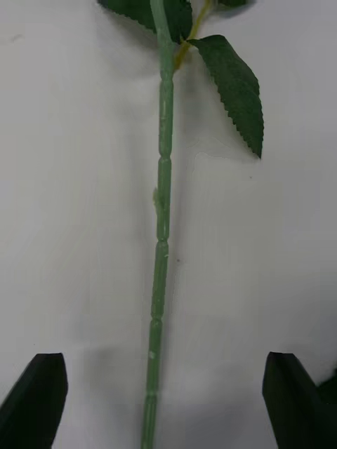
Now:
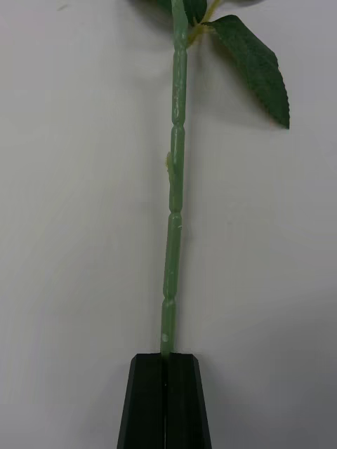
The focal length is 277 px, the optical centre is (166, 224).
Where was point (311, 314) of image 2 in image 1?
[248, 342]
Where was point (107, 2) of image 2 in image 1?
[65, 36]
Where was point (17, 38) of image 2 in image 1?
out of view
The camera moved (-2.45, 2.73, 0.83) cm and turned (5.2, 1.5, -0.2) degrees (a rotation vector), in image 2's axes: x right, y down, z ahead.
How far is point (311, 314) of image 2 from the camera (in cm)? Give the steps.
Same point in image 1: (248, 342)
Lens distortion: small
With the camera's turn undone = (248, 342) rotated by (-5.2, -1.5, 0.2) degrees = (243, 372)
Shift in x = 243 - 311 = -68 px
Pixels from centre = 243 - 166 = 77 px
Depth = (focal length * move right - pixels from centre * move ahead) / shift = (277 * (-2.45) - 77 * 0.83) / (-68) = (-678.65 - 63.91) / (-68) = -742.56 / (-68) = 10.9 cm
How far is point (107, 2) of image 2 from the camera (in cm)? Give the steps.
Same point in image 1: (65, 36)
Lens distortion: too large to triangulate
Depth by eye: about 13.2 cm
